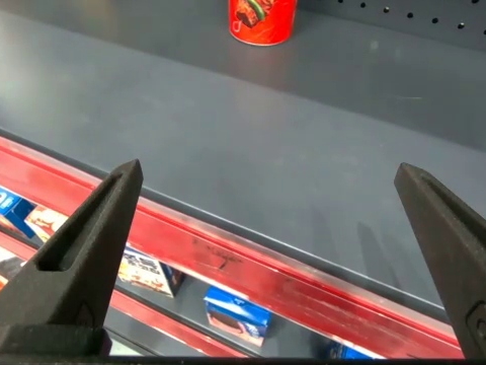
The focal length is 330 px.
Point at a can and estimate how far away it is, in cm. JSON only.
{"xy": [261, 18], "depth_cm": 33.6}
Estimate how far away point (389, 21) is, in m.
0.39
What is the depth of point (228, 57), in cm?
32.6
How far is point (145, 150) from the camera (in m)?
0.26
